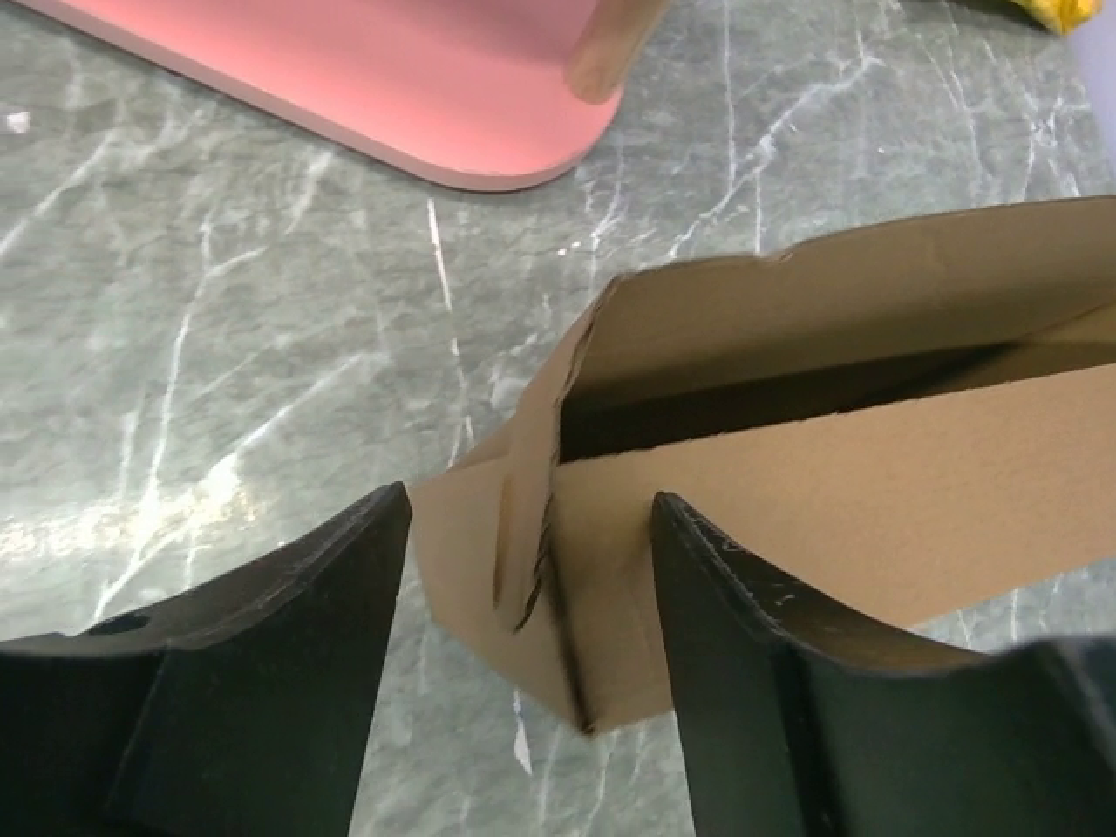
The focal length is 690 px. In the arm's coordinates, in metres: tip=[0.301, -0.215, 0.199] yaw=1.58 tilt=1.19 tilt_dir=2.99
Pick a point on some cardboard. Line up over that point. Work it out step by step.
Cardboard: pixel (935, 478)
Spot straight below the gripper: (400, 561)
Offset right in the image ≈ 0.114 m
Offset up in the image ≈ 0.013 m
Image right, in the arm's axes = (cos(yaw), sin(yaw)) = (cos(1.58), sin(1.58)) = (-0.009, 1.000)
Image up, in the arm's axes = (-sin(yaw), cos(yaw)) = (-1.000, -0.009)
Move = offset right · image right + offset up · image up = 0.114 · (-0.009, 1.000) + 0.013 · (-1.000, -0.009) = (-0.014, 0.114) m
Goal = tip + move = (0.301, -0.215) + (-0.014, 0.114) = (0.287, -0.101) m
Length of the move = √((-0.014)² + 0.114²) = 0.115 m
Lined up already (within 0.02 m)? 0.115 ≥ 0.02, so no
